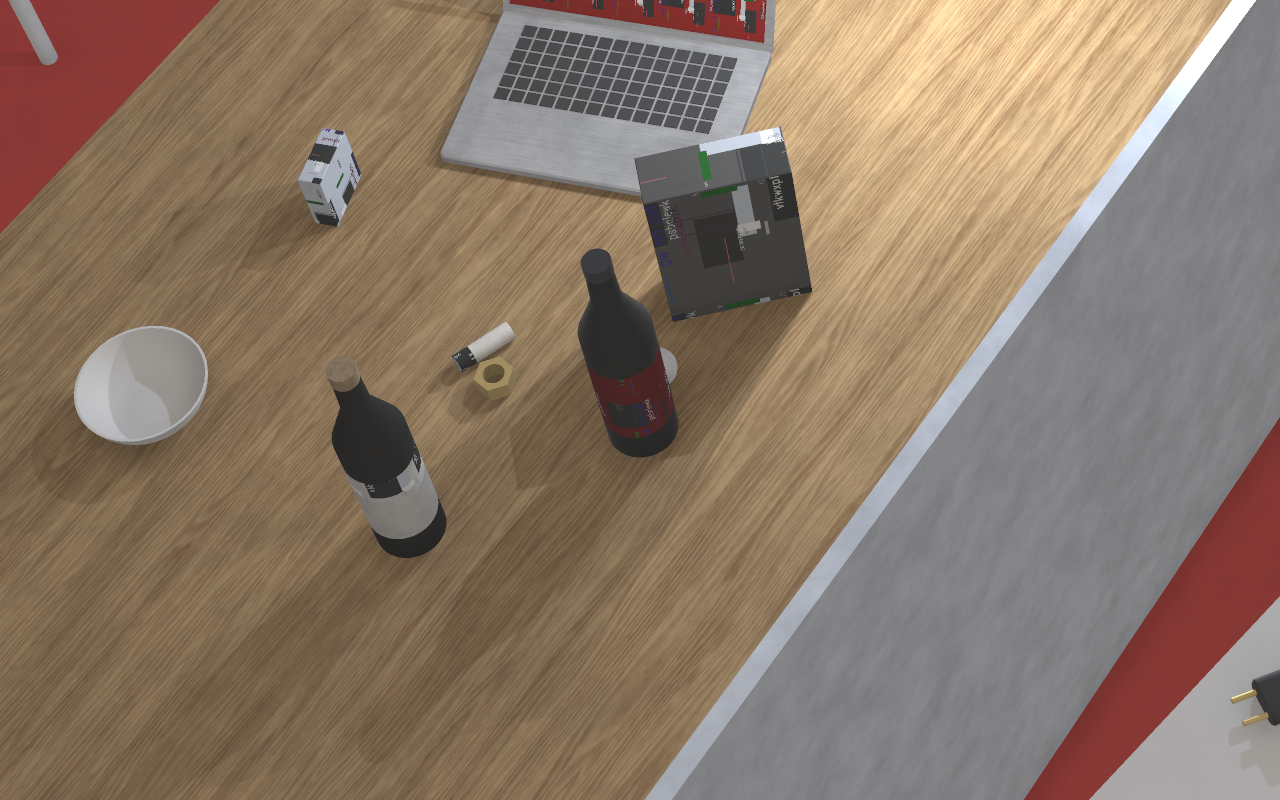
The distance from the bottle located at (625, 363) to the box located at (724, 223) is 0.2 meters.
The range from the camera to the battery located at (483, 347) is 2.9 meters.
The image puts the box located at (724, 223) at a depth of 2.8 meters.
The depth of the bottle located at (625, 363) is 2.7 meters.
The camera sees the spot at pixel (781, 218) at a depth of 2.8 meters.
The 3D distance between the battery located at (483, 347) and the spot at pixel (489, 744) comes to 0.5 meters.
